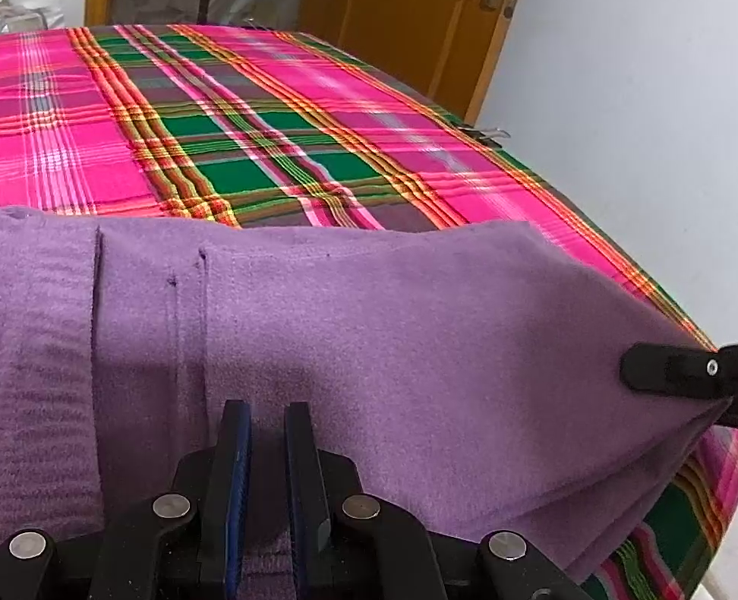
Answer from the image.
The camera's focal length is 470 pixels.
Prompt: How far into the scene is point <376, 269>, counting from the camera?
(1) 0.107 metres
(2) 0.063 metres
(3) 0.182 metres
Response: (3) 0.182 metres

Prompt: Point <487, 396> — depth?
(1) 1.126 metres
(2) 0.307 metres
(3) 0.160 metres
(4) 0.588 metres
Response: (3) 0.160 metres

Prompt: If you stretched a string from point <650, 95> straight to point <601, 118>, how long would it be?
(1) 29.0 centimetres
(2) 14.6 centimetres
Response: (2) 14.6 centimetres

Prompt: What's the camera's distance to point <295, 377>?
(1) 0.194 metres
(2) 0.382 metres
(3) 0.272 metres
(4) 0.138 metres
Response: (4) 0.138 metres

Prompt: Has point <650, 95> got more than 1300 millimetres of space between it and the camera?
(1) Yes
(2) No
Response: (2) No

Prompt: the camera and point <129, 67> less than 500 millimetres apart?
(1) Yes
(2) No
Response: (1) Yes

